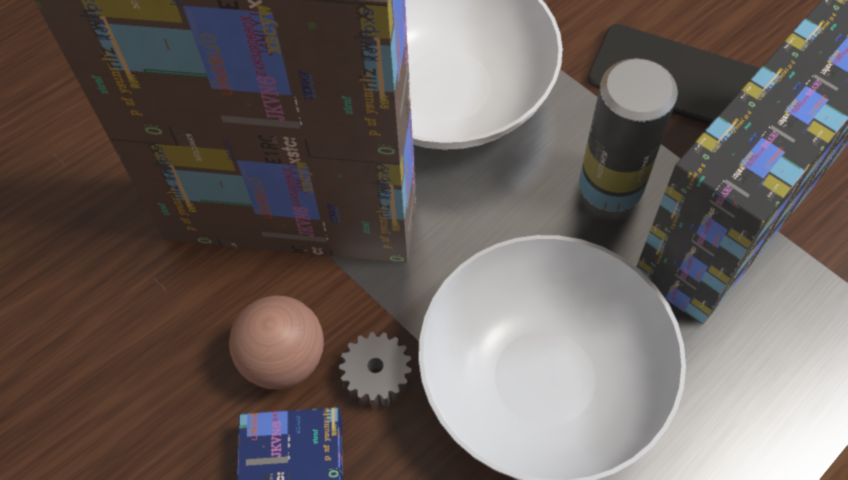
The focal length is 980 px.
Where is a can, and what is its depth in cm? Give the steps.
Pixel: (626, 133)
Edges: (591, 123), (659, 146)
Size in the image = sqrt((659 - 591)**2 + (146 - 123)**2) = 72 px
True size ~ 5.1 cm
Depth = focal length * true size / size in the image = 980 * 5.1 / 72 = 69.4 cm
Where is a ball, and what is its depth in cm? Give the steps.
Pixel: (276, 342)
Edges: (243, 375), (309, 309)
Size in the image = sqrt((309 - 243)**2 + (375 - 309)**2) = 93 px
True size ~ 6.4 cm
Depth = focal length * true size / size in the image = 980 * 6.4 / 93 = 67.4 cm
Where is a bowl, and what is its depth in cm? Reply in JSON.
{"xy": [478, 68], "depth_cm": 85.1}
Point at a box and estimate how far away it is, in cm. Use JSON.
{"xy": [752, 166], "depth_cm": 61.6}
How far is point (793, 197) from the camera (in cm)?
67.8
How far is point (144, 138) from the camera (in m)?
0.65
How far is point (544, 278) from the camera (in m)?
0.74
